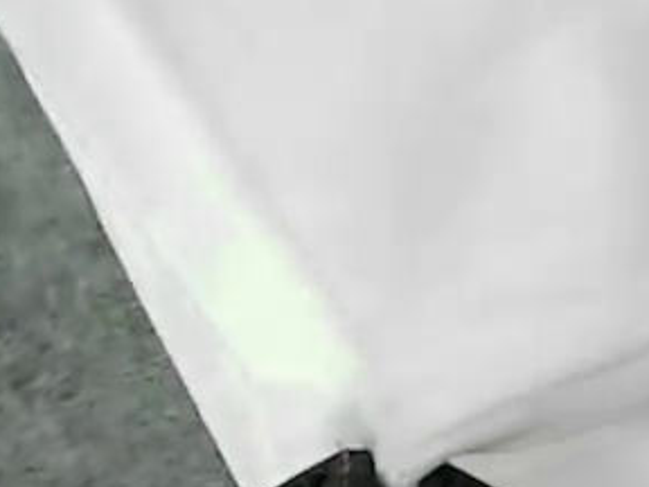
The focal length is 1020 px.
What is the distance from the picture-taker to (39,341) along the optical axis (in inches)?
6.37

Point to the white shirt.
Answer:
(636,116)

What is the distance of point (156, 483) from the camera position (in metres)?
0.159

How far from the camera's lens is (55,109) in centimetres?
15.5

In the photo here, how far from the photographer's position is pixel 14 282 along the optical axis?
6.37 inches

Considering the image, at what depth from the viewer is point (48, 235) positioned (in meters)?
0.160

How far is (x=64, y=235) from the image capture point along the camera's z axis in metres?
0.159

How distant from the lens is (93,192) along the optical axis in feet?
0.513

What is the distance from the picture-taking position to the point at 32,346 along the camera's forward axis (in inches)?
6.38
